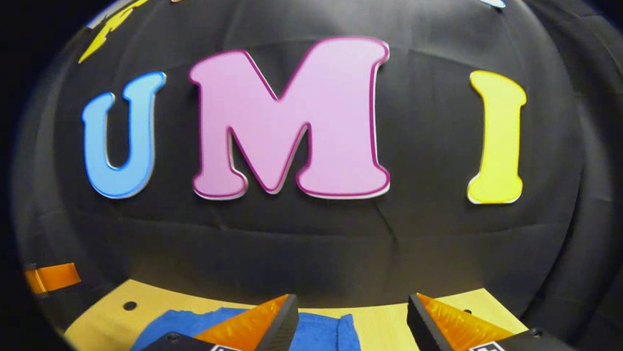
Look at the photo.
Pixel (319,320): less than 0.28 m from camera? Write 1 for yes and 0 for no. 0
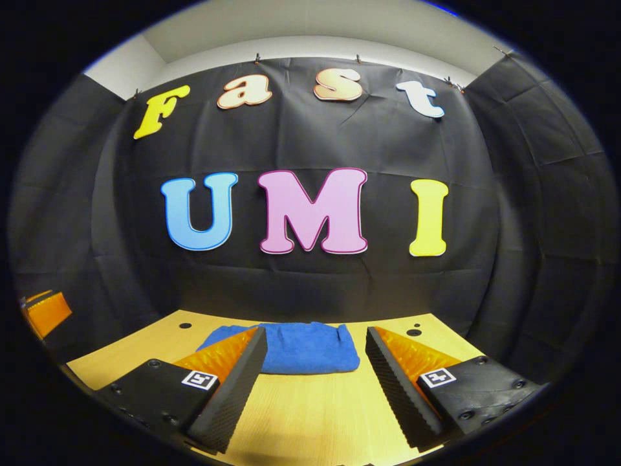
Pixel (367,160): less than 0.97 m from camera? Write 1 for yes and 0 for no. 1
